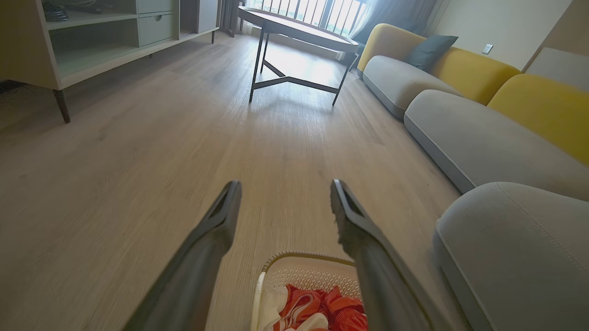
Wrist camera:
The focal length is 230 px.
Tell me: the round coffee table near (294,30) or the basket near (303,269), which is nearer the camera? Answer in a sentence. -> The basket is closer to the camera.
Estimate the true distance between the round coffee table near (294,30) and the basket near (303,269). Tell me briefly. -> Approximately 4 feet.
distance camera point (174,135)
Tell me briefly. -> Approximately 3 feet.
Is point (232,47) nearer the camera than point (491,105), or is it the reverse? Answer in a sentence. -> Point (491,105) is closer to the camera.
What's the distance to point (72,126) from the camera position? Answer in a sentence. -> Its depth is about 3 feet.
